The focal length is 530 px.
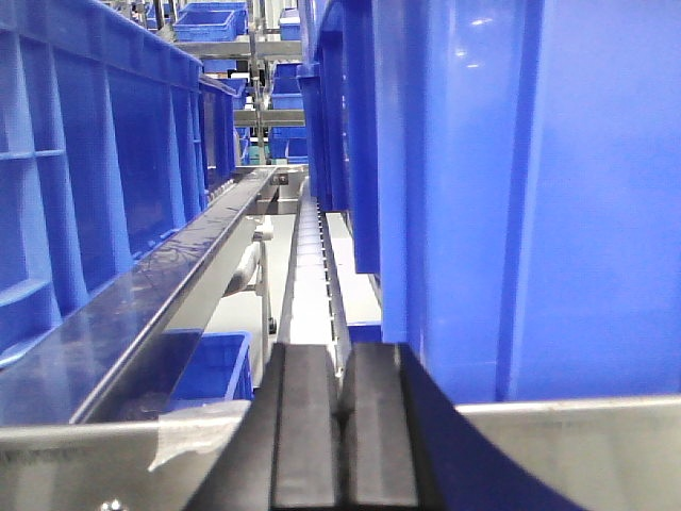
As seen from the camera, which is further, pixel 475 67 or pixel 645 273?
pixel 645 273

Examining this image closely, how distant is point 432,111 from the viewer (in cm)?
16.5

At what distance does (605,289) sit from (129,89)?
1.025ft

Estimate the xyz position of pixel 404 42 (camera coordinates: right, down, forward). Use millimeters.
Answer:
(21, -67, 180)

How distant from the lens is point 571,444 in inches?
6.98

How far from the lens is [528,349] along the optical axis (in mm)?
186

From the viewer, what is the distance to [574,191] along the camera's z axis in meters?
0.168

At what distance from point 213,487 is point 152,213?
1.206 feet

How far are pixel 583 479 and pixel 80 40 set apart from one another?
30.3 centimetres

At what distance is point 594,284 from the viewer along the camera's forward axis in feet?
0.594

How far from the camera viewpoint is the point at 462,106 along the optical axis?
16.1 centimetres

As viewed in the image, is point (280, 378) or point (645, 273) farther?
point (645, 273)

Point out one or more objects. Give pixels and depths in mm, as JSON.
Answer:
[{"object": "blue crate", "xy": [531, 193], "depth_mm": 165}]

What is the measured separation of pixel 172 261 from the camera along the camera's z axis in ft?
1.126

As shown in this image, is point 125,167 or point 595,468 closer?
point 595,468

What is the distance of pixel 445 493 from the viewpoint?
0.208ft

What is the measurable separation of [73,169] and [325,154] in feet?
1.331

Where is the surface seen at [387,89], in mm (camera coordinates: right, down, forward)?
(17, -56, 197)
